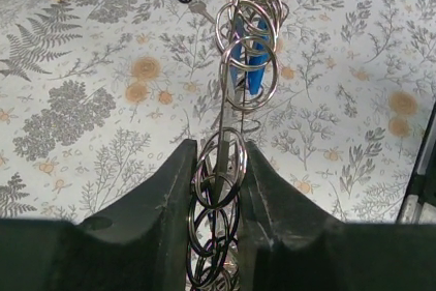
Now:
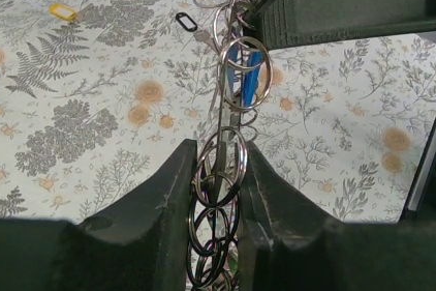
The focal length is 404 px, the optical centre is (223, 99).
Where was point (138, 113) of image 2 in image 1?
[136, 90]
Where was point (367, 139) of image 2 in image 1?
[372, 104]
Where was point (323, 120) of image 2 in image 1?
[327, 87]
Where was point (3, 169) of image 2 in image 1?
[2, 155]
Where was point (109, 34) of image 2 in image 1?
[101, 11]
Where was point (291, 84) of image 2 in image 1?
[292, 52]
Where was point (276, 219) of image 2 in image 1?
on the gripper
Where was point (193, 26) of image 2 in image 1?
out of view
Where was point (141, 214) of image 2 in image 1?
on the gripper
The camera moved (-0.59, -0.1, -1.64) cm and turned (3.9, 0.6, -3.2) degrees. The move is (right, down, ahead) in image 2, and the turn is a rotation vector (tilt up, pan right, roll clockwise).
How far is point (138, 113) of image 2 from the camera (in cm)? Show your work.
Match in image 1: (136, 90)
Lens distortion: small
With the camera's turn undone = (136, 90) rotated by (-3.9, -0.6, 3.2) degrees = (131, 113)
Parallax in x = 131 - 138 = -7 px, too small to triangulate
Estimated depth ≈ 54.8 cm
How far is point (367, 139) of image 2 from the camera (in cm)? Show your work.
Match in image 1: (372, 104)
Lens distortion: small
With the camera's turn undone = (372, 104) rotated by (-3.9, -0.6, 3.2) degrees = (366, 140)
Parallax in x = 366 - 367 = -1 px, too small to triangulate
Estimated depth ≈ 56.5 cm
